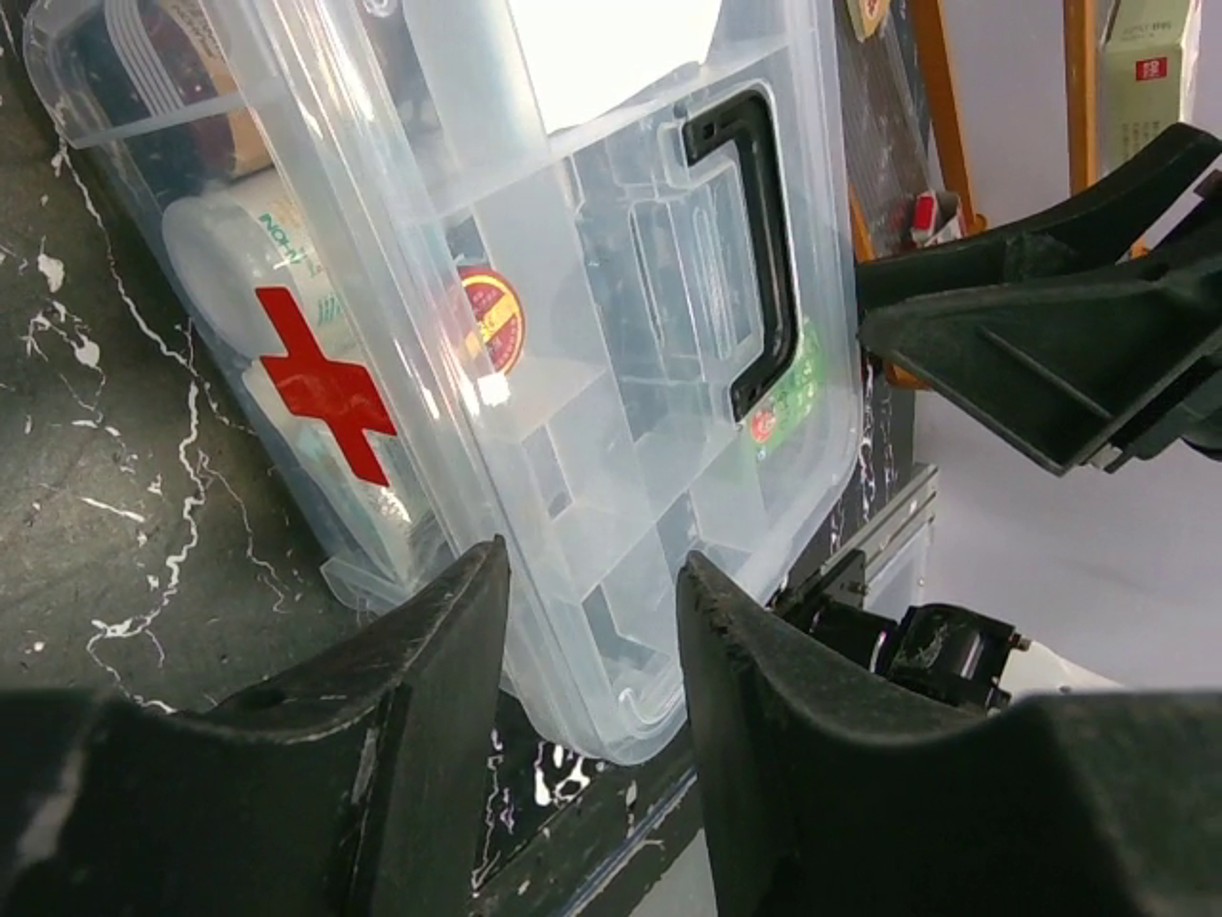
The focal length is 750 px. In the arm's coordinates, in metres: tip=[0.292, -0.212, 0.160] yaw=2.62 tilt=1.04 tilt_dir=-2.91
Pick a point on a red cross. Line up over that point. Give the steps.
Red cross: at (316, 383)
Going straight down, the gripper lands at: (540, 544)
Offset right in the image ≈ -0.004 m
Offset up in the image ≈ 0.028 m
Image right, in the arm's axes = (cos(yaw), sin(yaw)) = (cos(2.62), sin(2.62)) = (-0.867, 0.498)
Image up, in the arm's axes = (-sin(yaw), cos(yaw)) = (-0.498, -0.867)
Move = offset right * image right + offset up * image up = -0.004 * (-0.867, 0.498) + 0.028 * (-0.498, -0.867) = (-0.010, -0.026) m
Target = tip + move = (0.292, -0.212) + (-0.010, -0.026) = (0.282, -0.238) m
Length of the move = sqrt((-0.010)^2 + (-0.026)^2) = 0.028 m
Already lined up (within 0.02 m)? 0.028 >= 0.02, so no
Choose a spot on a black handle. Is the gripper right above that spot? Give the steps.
Black handle: at (739, 123)
Going straight down, the gripper lands at: (540, 544)
Offset right in the image ≈ 0.066 m
Offset up in the image ≈ 0.091 m
Image right, in the arm's axes = (cos(yaw), sin(yaw)) = (cos(2.62), sin(2.62)) = (-0.867, 0.498)
Image up, in the arm's axes = (-sin(yaw), cos(yaw)) = (-0.498, -0.867)
Move = offset right * image right + offset up * image up = 0.066 * (-0.867, 0.498) + 0.091 * (-0.498, -0.867) = (-0.103, -0.046) m
Target = tip + move = (0.292, -0.212) + (-0.103, -0.046) = (0.189, -0.258) m
Length of the move = sqrt((-0.103)^2 + (-0.046)^2) = 0.113 m
Lined up (within 0.02 m)? 0.113 >= 0.02, so no
